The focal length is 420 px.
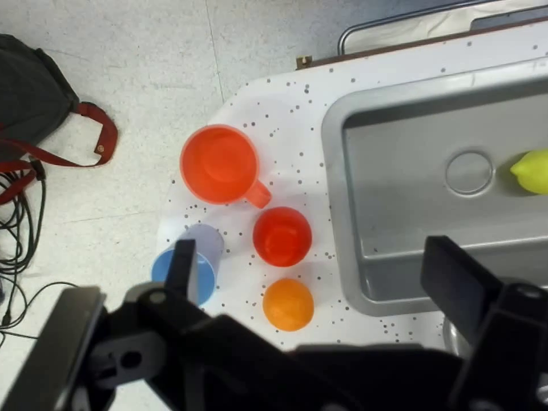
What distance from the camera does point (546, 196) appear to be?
1.234ft

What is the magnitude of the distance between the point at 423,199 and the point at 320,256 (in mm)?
113

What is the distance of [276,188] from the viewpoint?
340mm

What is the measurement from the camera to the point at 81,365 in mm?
85

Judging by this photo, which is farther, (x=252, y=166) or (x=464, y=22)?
(x=464, y=22)

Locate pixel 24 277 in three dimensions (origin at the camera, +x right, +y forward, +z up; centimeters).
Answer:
(-63.5, 102.2, -18.5)

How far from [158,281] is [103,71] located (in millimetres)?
730

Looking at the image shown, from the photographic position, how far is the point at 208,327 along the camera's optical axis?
9.2cm

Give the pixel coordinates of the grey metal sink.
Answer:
[406,200]

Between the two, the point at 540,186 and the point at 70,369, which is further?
the point at 540,186

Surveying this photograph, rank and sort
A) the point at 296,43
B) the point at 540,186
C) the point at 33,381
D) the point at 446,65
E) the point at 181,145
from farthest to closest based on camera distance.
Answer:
1. the point at 181,145
2. the point at 296,43
3. the point at 540,186
4. the point at 446,65
5. the point at 33,381

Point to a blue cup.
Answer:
(212, 249)

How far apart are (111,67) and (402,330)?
31.41 inches

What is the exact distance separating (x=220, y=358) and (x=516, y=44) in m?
0.306

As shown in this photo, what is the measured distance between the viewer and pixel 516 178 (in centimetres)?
37.5

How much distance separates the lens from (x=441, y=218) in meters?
0.389

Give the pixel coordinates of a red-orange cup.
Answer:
[220, 163]

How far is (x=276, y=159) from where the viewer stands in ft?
1.094

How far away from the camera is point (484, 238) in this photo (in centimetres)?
38.9

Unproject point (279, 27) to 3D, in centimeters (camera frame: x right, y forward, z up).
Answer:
(1.1, 83.5, 35.3)

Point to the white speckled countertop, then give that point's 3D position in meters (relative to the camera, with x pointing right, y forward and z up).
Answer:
(298, 117), at (0.018, 0.324, 0.067)
